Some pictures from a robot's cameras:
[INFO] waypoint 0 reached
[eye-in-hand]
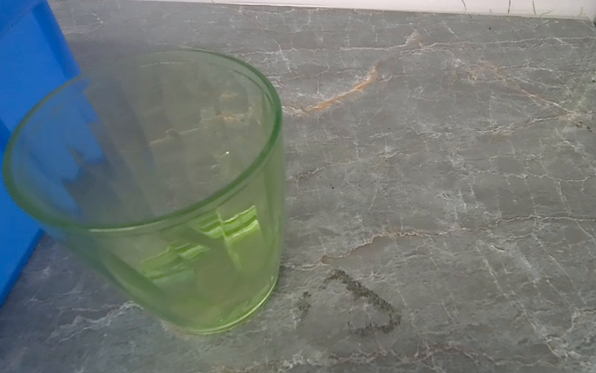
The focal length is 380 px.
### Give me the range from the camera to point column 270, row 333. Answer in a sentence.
The photo places point column 270, row 333 at a depth of 7.0 in.

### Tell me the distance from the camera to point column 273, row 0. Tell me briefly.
Point column 273, row 0 is at a depth of 16.7 in.

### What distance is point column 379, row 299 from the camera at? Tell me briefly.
Point column 379, row 299 is at a depth of 7.2 in.

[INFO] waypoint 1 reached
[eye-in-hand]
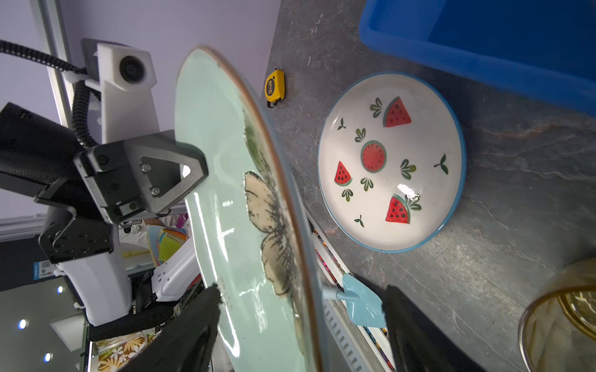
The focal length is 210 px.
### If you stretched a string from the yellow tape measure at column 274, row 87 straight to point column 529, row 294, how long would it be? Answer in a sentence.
The distance separating the yellow tape measure at column 274, row 87 and point column 529, row 294 is roughly 18.9 in.

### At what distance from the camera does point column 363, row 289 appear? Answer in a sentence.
In this image, the depth of point column 363, row 289 is roughly 12.6 in.

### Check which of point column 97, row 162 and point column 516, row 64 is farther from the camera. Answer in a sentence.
Between point column 97, row 162 and point column 516, row 64, the object deeper in the scene is point column 97, row 162.

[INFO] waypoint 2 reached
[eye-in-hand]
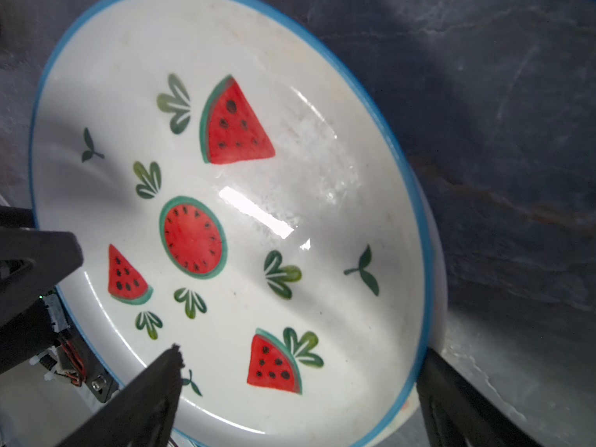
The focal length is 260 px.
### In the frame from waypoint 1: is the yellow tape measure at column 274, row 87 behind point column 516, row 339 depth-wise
yep

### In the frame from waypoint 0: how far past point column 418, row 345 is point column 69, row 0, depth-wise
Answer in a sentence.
The depth offset of point column 69, row 0 relative to point column 418, row 345 is 10.0 in.

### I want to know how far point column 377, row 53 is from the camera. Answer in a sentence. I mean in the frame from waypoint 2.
Relative to the camera, point column 377, row 53 sits at a depth of 4.0 in.

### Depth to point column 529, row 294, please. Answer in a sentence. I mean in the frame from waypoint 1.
From the look of it, point column 529, row 294 is 7.2 in from the camera.

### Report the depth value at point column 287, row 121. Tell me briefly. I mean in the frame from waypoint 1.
Point column 287, row 121 sits 18.7 in from the camera.

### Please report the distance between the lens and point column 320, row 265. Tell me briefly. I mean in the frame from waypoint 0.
The depth of point column 320, row 265 is 7.8 in.

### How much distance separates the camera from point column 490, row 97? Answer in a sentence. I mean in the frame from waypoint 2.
Point column 490, row 97 lies at roughly 3.5 in from the camera.

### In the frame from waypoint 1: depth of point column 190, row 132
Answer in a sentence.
The camera's distance to point column 190, row 132 comes out to 6.4 in.

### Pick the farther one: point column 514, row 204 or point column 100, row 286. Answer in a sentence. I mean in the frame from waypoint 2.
Comparing point column 100, row 286 and point column 514, row 204, the more distant object is point column 100, row 286.

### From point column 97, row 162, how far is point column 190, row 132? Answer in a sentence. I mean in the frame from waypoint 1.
The Euclidean distance from point column 97, row 162 to point column 190, row 132 measures 3.2 in.

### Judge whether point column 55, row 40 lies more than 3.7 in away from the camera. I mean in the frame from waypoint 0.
yep

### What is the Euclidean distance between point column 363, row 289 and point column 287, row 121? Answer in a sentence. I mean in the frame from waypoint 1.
Between point column 363, row 289 and point column 287, row 121, the distance is 13.5 in.

